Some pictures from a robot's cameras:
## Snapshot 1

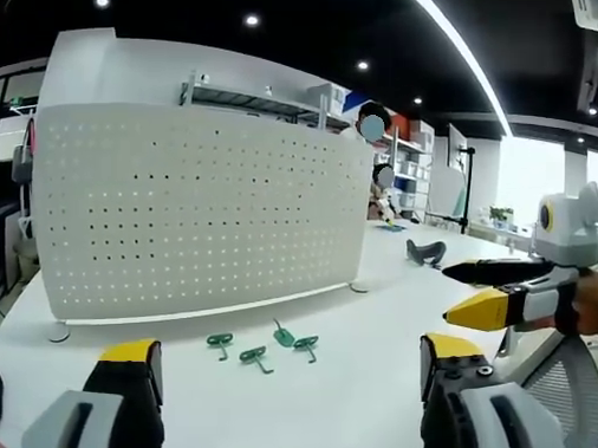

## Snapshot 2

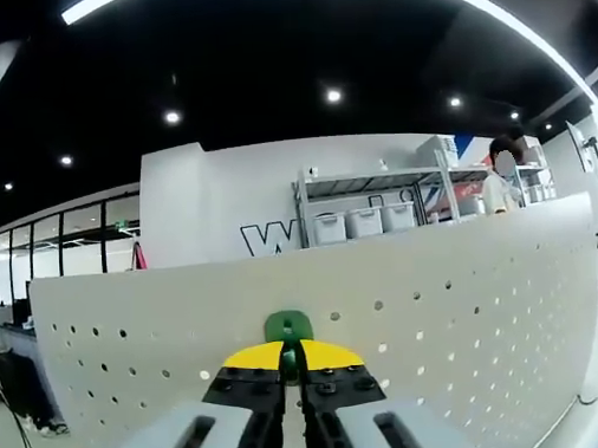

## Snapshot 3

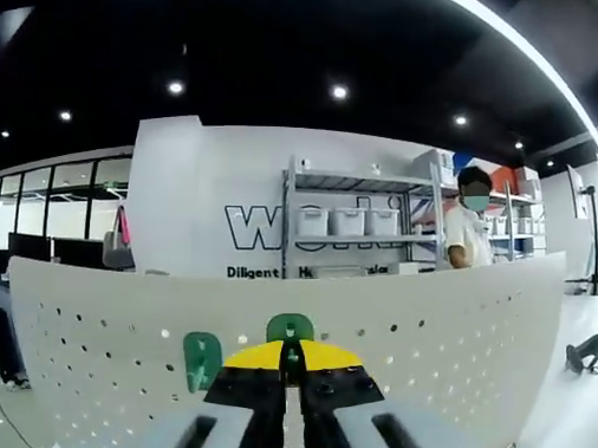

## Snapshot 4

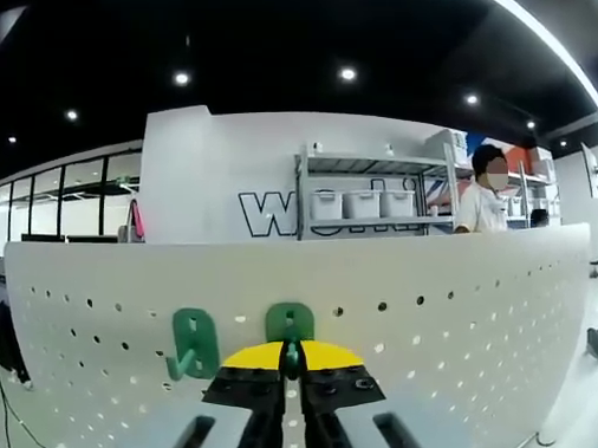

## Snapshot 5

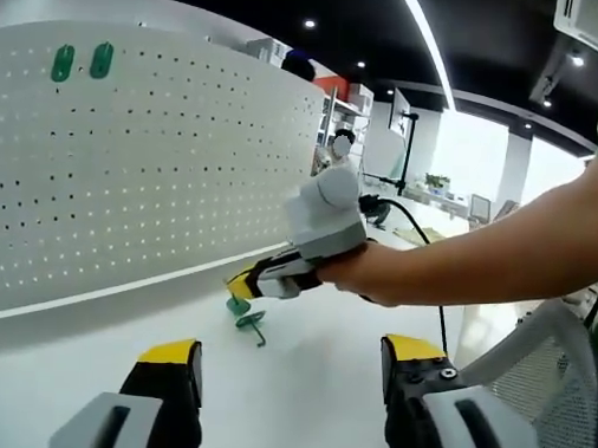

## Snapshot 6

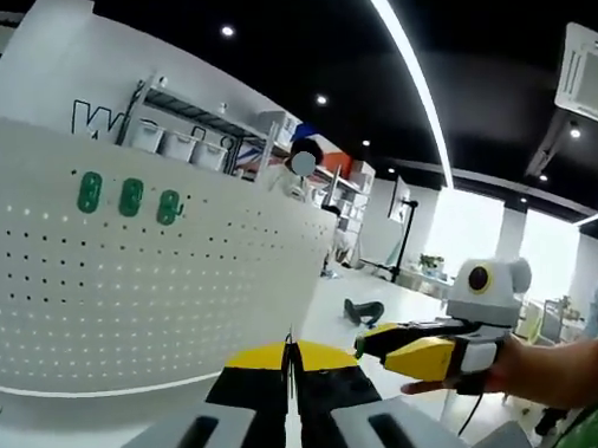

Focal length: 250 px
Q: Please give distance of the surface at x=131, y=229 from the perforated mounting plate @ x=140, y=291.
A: ~3.4 inches
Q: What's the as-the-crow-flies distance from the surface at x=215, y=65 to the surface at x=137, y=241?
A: ~123.0 inches
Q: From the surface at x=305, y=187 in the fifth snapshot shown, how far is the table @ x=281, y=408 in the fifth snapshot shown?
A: ~8.5 inches
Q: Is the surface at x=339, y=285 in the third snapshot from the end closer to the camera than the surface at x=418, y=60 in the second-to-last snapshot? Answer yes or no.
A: Yes
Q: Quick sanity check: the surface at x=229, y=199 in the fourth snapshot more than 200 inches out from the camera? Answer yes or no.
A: No
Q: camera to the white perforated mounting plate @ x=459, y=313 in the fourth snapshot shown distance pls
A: ~5.3 inches
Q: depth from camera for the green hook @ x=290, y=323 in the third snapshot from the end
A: ~4.8 inches
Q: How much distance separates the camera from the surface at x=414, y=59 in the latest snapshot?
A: ~61.4 inches
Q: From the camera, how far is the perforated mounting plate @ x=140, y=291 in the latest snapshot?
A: ~10.7 inches
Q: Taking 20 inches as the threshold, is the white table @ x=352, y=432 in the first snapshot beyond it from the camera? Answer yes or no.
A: No
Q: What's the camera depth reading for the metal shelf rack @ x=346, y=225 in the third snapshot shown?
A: ~83.5 inches
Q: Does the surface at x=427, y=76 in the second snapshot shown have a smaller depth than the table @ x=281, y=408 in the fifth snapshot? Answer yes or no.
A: No
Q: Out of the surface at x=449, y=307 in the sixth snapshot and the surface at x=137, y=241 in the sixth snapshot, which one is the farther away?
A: The surface at x=137, y=241 in the sixth snapshot
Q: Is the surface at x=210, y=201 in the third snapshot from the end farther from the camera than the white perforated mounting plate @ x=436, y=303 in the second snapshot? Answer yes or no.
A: Yes
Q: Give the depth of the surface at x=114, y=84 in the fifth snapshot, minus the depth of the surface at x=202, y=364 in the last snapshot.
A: -7.0 inches
